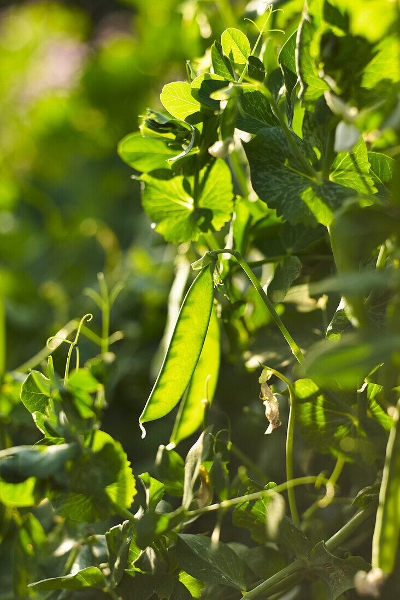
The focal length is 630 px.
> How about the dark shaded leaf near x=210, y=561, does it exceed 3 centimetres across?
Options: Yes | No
No
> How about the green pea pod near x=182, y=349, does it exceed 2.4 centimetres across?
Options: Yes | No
No
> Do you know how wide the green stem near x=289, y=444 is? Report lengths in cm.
0.2 centimetres
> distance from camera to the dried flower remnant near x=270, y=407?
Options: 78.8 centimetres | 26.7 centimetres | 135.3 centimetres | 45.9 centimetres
26.7 centimetres
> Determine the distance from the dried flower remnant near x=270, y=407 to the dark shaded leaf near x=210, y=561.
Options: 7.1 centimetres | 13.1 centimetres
7.1 centimetres
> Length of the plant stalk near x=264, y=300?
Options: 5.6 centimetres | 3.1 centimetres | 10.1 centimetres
5.6 centimetres
